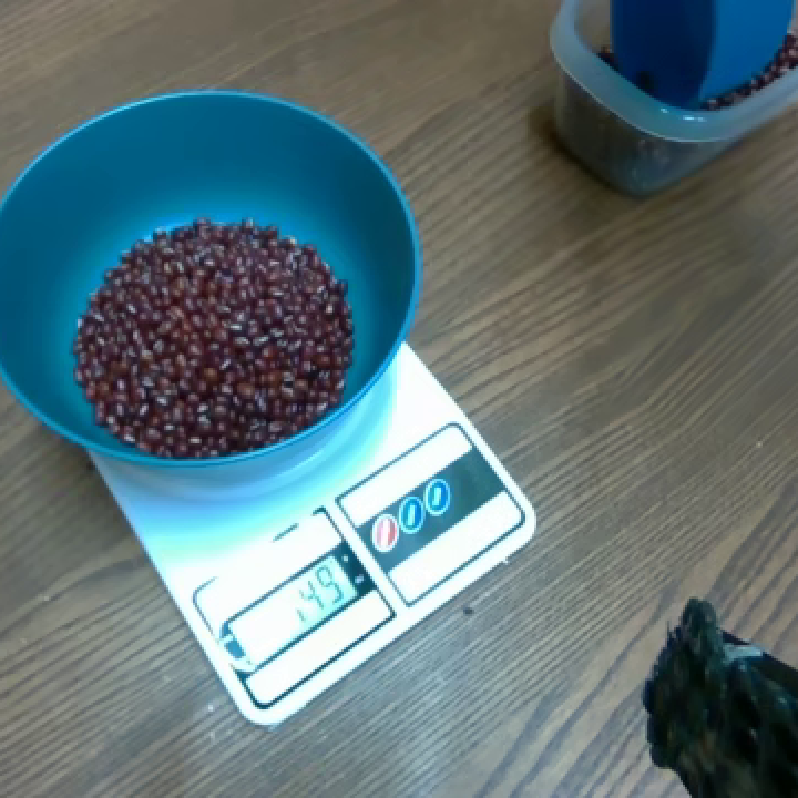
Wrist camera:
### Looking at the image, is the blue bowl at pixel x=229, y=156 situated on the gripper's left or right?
Confirmed: left.

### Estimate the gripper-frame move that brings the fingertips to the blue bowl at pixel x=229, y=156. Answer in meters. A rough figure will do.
The fingertips will meet the blue bowl at pixel x=229, y=156 after a gripper-frame move of 0.04 metres to the left, 0.03 metres up and 0.27 metres forward.

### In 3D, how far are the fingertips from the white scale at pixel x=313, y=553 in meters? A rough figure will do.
It's 0.22 metres.

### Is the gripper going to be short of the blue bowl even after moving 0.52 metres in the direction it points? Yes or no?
No.

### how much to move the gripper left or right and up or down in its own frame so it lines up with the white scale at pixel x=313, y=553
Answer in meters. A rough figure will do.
Go 0.01 metres to the left and 0.12 metres down.

